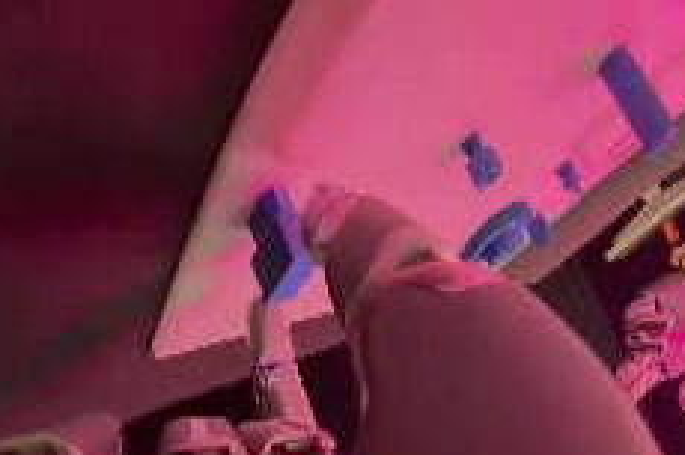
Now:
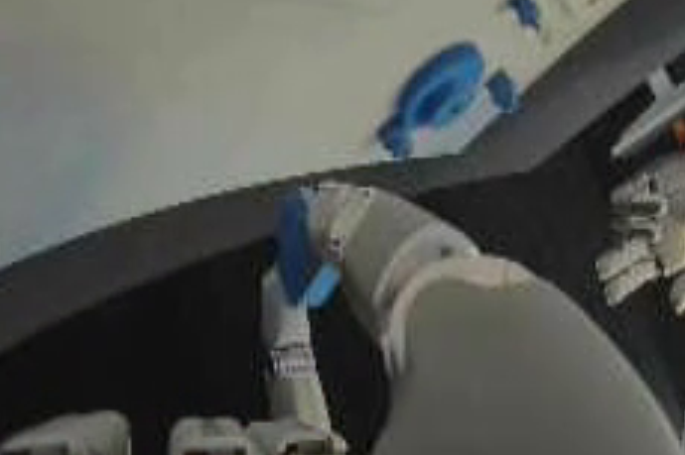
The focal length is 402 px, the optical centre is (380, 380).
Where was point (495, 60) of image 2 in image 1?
[537, 209]
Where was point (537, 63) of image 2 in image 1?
[566, 204]
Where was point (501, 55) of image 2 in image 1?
[542, 204]
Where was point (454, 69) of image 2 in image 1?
[509, 224]
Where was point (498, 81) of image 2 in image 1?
[536, 223]
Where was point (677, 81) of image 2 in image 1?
[667, 187]
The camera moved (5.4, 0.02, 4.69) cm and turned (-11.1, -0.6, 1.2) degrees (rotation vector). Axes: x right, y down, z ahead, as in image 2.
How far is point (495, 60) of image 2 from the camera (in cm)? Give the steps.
Same point in image 1: (537, 209)
Lens distortion: too large to triangulate
Depth ≈ 24.8 cm
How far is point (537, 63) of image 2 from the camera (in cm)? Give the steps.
Same point in image 1: (566, 204)
Lens distortion: too large to triangulate
Depth ≈ 28.4 cm
